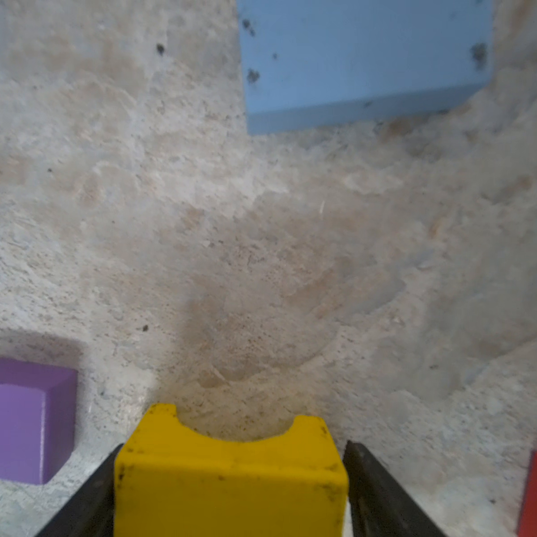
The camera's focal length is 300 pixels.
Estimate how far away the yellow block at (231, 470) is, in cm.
7.3
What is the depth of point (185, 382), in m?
0.102
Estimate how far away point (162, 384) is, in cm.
10.2
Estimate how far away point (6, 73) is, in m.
0.092
